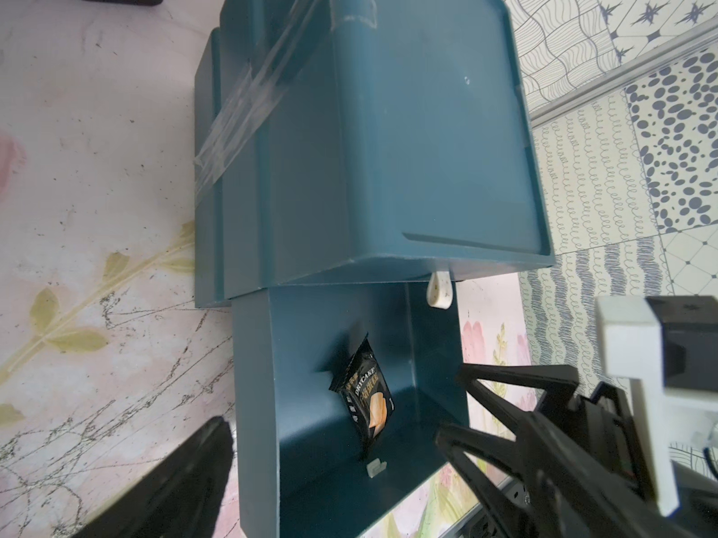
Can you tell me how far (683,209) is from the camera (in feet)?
1.795

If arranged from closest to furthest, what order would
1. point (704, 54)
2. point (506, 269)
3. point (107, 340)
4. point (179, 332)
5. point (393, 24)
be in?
1. point (393, 24)
2. point (506, 269)
3. point (107, 340)
4. point (179, 332)
5. point (704, 54)

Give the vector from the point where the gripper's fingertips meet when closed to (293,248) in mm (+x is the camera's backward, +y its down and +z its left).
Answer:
(-42, -57, 35)

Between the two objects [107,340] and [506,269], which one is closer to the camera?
[506,269]

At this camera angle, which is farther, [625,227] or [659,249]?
[625,227]

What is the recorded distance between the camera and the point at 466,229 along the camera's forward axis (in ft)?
0.470

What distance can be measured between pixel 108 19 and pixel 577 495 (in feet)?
1.319

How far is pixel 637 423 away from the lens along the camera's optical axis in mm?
149

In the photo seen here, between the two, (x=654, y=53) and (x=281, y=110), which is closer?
(x=281, y=110)

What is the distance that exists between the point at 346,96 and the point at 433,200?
2.04 inches

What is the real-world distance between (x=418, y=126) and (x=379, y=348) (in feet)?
0.769

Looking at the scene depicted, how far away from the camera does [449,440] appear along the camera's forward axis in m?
0.196

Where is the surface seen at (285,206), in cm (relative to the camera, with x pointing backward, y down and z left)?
(-14.5, -2.8, 3.4)

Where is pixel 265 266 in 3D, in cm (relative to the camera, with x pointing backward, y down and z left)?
(-15.8, -0.1, 4.7)

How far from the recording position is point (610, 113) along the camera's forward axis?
25.49 inches

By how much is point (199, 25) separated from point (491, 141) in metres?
0.313

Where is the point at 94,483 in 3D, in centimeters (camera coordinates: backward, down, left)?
(-21.4, 13.3, 17.4)

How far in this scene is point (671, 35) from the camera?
0.545 m

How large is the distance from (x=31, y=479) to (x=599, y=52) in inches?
37.58

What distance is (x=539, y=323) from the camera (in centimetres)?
74.0

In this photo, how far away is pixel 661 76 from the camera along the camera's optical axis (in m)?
0.583

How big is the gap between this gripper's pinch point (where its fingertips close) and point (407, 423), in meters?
0.258

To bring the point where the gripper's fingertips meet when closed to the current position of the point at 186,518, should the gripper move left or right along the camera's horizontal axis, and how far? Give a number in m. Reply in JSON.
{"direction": "left", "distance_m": 0.049}

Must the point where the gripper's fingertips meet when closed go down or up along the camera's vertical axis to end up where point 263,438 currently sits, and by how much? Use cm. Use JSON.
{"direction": "down", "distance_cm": 3.9}

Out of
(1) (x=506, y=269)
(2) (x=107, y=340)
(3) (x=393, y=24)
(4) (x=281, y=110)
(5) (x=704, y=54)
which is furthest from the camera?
(5) (x=704, y=54)

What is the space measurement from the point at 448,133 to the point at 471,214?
0.039 metres

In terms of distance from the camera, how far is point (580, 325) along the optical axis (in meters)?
0.671
